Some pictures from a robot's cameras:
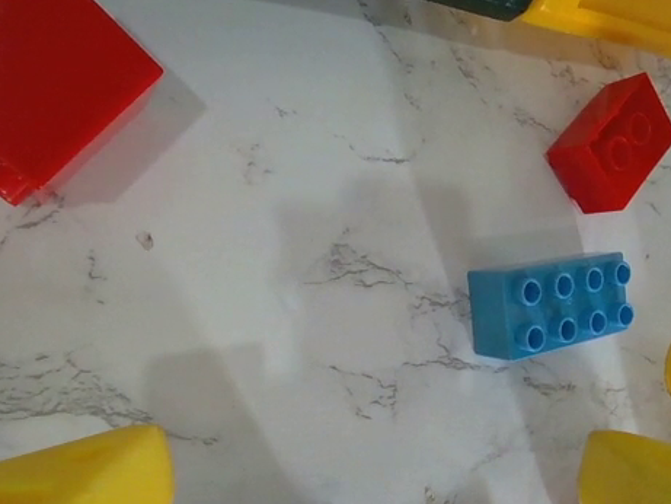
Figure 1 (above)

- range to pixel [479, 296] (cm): 20.2
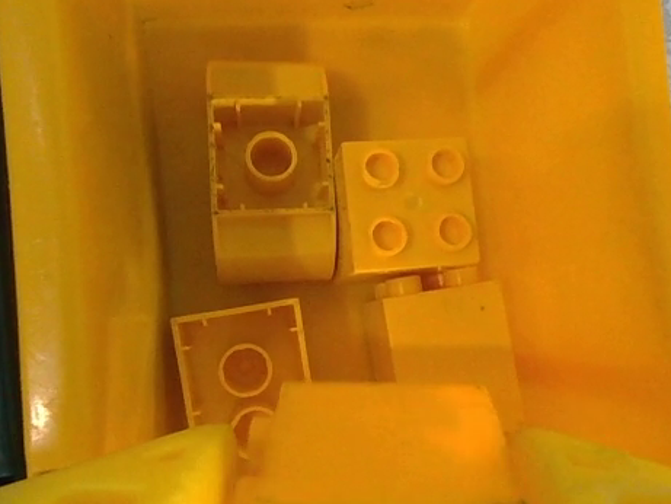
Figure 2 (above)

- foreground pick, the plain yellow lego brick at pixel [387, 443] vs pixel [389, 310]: plain yellow lego brick at pixel [387, 443]
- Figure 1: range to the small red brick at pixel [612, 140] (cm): 21.2
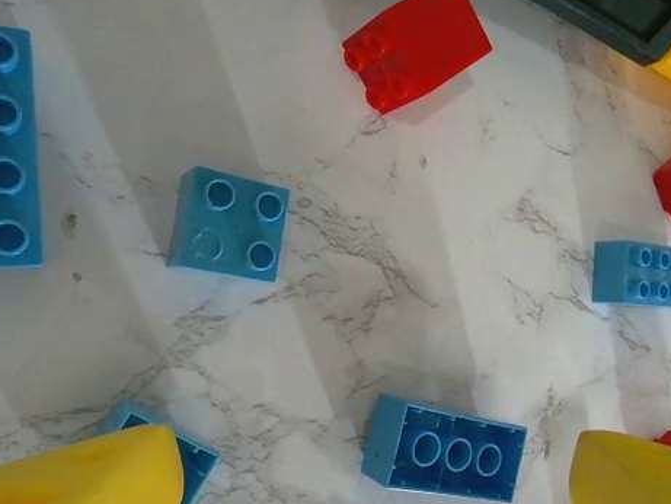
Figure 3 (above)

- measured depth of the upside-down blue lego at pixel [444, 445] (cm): 21.4
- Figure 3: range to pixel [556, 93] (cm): 27.5
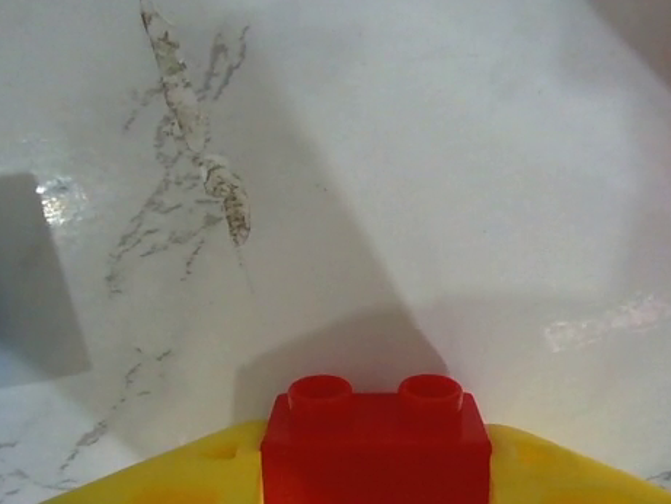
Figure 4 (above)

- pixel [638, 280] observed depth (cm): 8.5
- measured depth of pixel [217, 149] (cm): 8.4
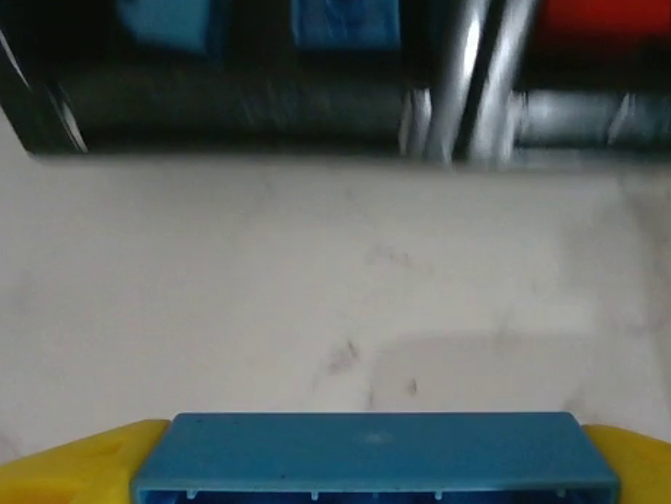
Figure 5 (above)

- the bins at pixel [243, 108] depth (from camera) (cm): 15.7
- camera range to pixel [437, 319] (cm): 19.7
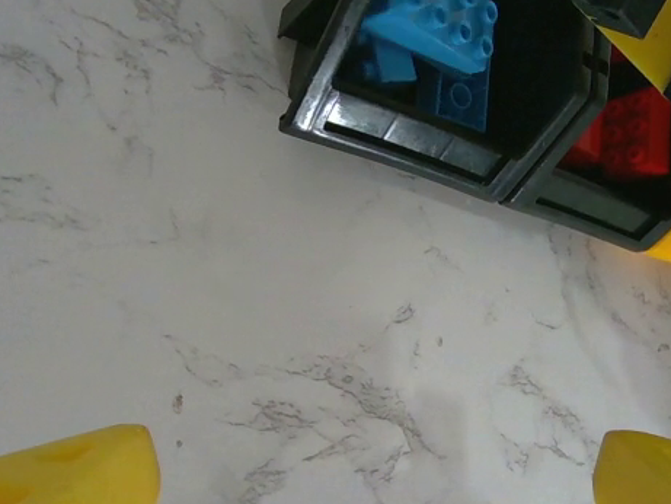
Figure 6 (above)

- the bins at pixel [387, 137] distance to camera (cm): 24.9
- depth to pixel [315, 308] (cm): 26.4
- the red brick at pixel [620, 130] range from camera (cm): 32.8
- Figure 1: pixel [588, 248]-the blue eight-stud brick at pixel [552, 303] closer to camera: blue eight-stud brick at pixel [552, 303]
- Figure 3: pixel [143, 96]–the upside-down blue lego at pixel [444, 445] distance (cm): 16.4
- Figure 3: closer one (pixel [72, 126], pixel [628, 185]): pixel [72, 126]
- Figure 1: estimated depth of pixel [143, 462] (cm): 8.5
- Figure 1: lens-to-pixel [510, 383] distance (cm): 21.5
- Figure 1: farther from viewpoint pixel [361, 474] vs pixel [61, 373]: pixel [361, 474]
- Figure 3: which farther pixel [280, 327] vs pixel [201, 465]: pixel [280, 327]
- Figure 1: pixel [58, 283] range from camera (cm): 15.0
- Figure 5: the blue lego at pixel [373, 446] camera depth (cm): 8.2
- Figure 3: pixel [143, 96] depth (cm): 19.0
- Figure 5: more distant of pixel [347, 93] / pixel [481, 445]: pixel [347, 93]
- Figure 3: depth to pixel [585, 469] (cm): 8.5
